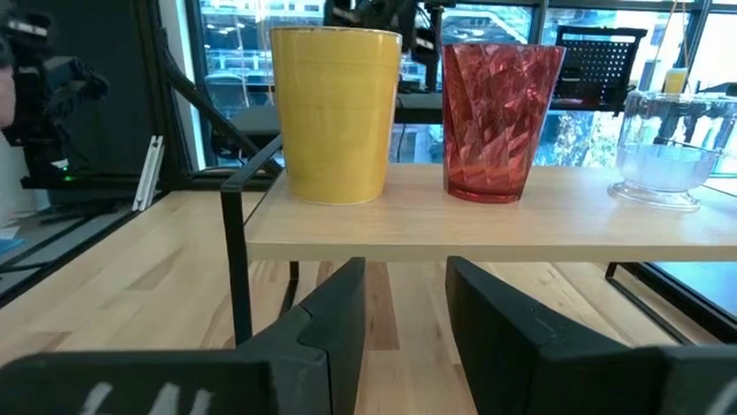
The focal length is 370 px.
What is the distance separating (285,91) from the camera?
252mm

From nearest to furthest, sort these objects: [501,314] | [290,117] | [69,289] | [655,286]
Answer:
[501,314]
[290,117]
[69,289]
[655,286]

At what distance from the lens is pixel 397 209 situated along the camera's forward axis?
273 millimetres

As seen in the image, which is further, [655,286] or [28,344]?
[655,286]

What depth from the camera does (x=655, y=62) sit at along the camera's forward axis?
3745mm

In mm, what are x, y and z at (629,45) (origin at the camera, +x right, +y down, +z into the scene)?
(1593, -1016, 2313)

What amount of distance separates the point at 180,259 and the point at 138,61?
0.478 m

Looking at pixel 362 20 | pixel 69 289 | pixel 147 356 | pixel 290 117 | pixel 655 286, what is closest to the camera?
pixel 147 356

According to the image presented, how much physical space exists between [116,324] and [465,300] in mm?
399

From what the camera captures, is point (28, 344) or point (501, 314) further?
point (28, 344)

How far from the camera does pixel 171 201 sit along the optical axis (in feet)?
2.257

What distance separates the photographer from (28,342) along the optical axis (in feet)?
1.090

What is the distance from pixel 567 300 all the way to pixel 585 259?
0.238m

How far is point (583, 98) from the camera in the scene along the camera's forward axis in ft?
8.095

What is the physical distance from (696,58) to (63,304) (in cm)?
510.9

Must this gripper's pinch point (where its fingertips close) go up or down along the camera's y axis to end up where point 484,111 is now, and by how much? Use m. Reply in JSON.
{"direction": "up", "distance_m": 0.089}

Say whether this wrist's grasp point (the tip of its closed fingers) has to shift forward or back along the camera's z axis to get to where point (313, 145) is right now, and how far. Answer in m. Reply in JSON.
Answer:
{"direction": "forward", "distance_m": 0.149}

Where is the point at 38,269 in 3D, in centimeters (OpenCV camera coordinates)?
(-41.3, 7.5, 45.2)

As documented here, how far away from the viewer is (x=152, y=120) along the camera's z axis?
71.9 centimetres

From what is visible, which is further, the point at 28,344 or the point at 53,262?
the point at 53,262

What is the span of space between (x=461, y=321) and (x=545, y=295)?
40.2cm

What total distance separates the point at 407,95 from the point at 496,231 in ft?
4.286

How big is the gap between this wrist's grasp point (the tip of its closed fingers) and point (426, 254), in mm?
116

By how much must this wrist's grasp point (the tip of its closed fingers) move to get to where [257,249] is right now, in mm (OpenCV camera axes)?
(-79, 6, 107)

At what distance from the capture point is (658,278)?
46.1 centimetres

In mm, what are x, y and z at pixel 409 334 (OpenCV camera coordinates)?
(34, 125, 366)

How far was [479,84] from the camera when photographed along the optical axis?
0.267 metres
